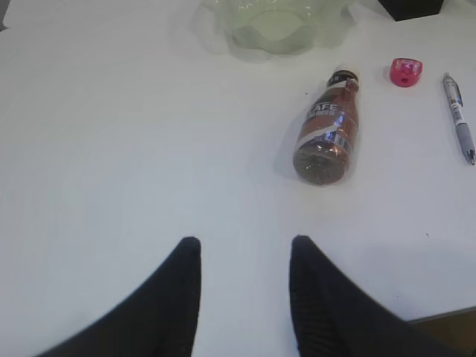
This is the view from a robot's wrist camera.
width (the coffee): 55 mm
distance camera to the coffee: 363 mm
